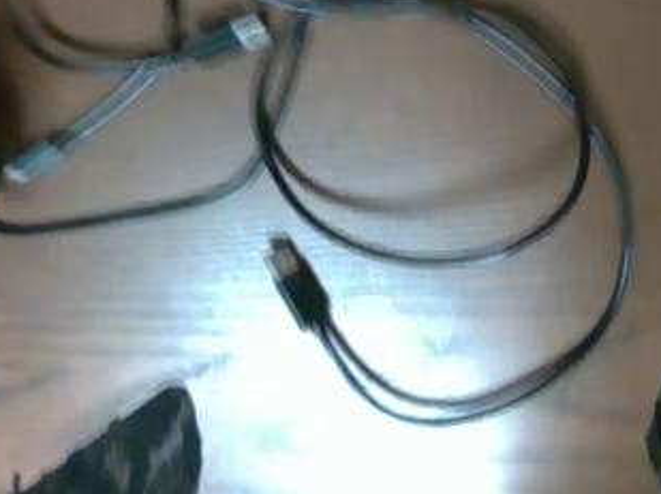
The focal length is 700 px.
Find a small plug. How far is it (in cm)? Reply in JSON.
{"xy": [296, 279], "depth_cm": 32.4}
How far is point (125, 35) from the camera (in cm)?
29.9
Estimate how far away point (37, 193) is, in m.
0.32
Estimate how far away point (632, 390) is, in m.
0.34
